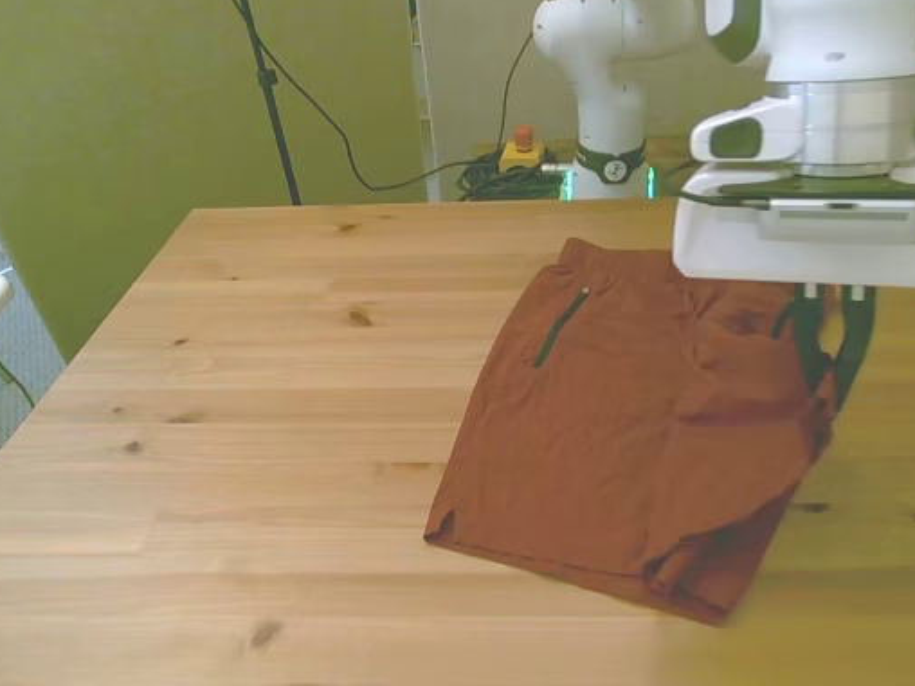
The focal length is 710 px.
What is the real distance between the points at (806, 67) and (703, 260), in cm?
13.4
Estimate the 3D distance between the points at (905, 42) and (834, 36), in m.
0.035
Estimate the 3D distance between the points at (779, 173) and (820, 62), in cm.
6.7
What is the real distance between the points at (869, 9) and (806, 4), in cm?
3.1
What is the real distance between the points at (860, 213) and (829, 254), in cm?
3.0
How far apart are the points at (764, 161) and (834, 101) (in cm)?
5.0
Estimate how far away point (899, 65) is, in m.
0.373
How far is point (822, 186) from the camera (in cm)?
41.1
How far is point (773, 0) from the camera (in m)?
0.407
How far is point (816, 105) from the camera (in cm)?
39.0
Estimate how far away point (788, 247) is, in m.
0.440
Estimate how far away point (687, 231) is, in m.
0.459
